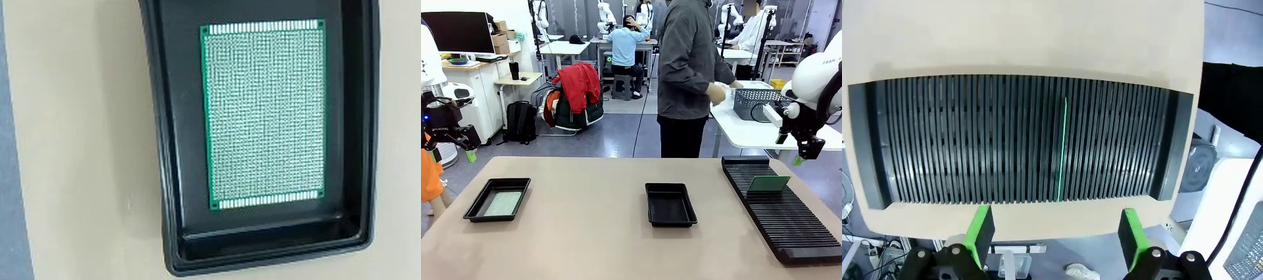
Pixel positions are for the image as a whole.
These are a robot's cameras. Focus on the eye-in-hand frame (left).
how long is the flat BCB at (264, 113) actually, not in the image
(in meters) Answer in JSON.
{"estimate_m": 0.118}

